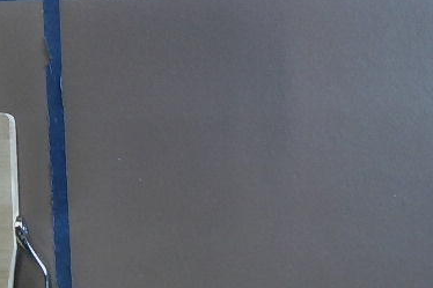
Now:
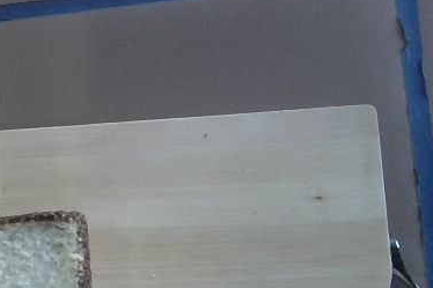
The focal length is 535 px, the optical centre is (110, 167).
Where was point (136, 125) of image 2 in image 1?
out of view
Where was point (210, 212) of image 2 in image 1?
out of view
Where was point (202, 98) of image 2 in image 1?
out of view
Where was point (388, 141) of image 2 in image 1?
[29, 142]
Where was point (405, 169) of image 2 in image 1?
[41, 165]
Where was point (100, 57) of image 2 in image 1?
out of view
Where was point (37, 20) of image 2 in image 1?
out of view
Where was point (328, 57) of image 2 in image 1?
out of view
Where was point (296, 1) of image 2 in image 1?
out of view
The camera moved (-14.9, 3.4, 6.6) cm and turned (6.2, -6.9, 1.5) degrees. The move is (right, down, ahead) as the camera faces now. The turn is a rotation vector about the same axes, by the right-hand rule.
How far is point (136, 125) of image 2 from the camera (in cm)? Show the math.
Match in image 1: out of view, so can't triangulate
Depth ≈ 27.9 cm
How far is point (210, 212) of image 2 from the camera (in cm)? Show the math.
Match in image 1: out of view, so can't triangulate
Depth ≈ 26.7 cm
